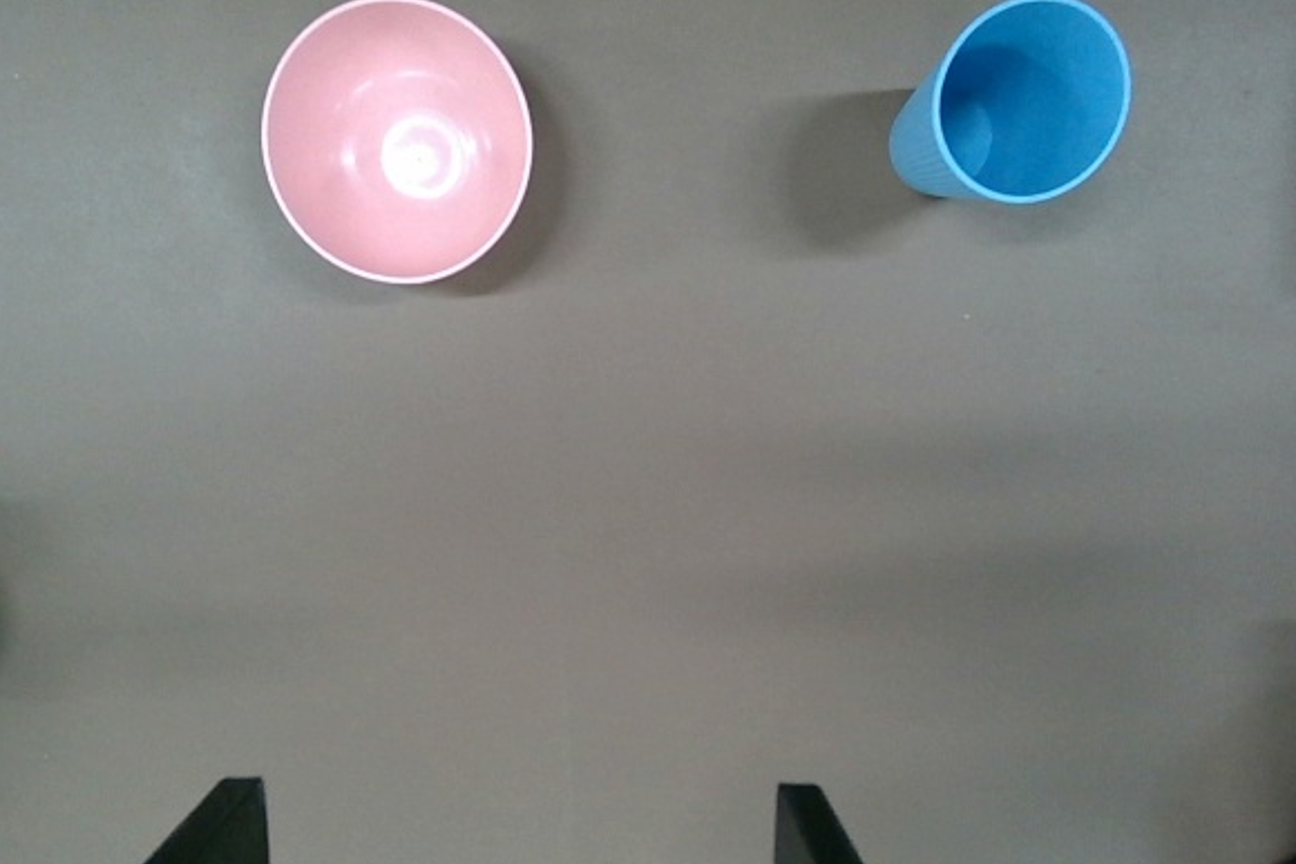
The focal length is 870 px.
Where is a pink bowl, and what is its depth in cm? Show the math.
Location: (394, 106)
Edges: (262, 139), (530, 139)
Apparent span = 530 − 262 = 268 px
Physical span ≈ 13.4 cm
Distance from the camera = focal length × physical span / apparent span = 870 × 13.4 / 268 = 43.5 cm
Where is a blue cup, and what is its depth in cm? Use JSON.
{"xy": [1015, 117], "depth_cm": 44.0}
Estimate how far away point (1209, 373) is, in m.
0.49
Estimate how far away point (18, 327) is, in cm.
50.6
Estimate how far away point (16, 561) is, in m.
0.54
